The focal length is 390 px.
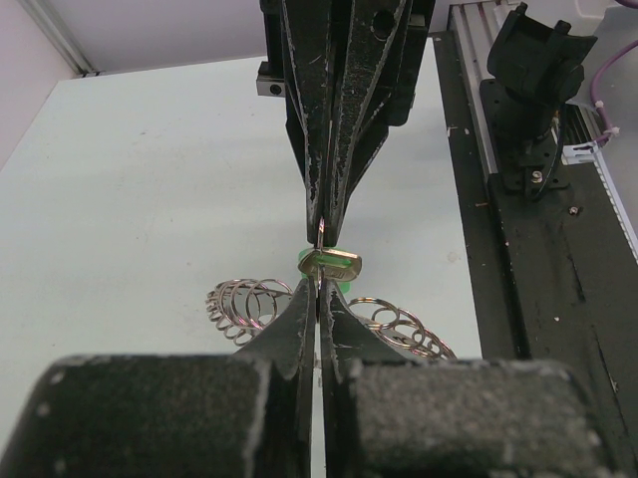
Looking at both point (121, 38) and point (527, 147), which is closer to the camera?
point (527, 147)

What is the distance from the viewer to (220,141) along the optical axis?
581mm

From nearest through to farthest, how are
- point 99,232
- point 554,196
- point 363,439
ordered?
1. point 363,439
2. point 554,196
3. point 99,232

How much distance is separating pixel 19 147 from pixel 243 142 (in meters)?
0.404

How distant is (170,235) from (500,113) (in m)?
0.443

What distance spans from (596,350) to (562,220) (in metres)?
0.141

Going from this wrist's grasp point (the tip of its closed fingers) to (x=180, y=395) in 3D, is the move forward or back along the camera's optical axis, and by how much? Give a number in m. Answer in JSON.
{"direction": "back", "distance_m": 0.117}

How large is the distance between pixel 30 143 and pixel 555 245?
0.799 metres

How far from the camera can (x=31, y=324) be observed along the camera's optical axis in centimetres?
46.5

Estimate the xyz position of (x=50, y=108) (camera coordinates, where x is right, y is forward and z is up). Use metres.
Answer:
(-0.495, 0.701, 0.244)

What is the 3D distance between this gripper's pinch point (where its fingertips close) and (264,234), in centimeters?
33.7

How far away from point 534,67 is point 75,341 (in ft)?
1.869

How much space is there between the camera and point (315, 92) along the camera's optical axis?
0.457ft

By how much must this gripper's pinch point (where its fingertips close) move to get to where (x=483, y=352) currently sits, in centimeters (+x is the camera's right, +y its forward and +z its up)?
(15.6, 22.0, -8.7)

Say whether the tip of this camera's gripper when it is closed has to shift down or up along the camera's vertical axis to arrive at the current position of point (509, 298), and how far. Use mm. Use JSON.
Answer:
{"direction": "down", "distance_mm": 40}

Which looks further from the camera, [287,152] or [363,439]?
[287,152]

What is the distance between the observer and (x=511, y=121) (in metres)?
0.459

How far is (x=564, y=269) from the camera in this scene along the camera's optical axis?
391 millimetres

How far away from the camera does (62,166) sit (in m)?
0.610

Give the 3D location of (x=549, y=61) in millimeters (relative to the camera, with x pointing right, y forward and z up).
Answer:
(213, 361, 170)

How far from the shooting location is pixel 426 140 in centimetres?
51.8

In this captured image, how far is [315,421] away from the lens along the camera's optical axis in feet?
0.280

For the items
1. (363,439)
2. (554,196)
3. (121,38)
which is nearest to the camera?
(363,439)

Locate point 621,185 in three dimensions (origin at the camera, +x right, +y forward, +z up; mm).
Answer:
(335, 431, 63)

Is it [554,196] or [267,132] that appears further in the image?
[267,132]

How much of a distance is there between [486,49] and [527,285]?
15.70 inches

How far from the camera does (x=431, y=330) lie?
384mm
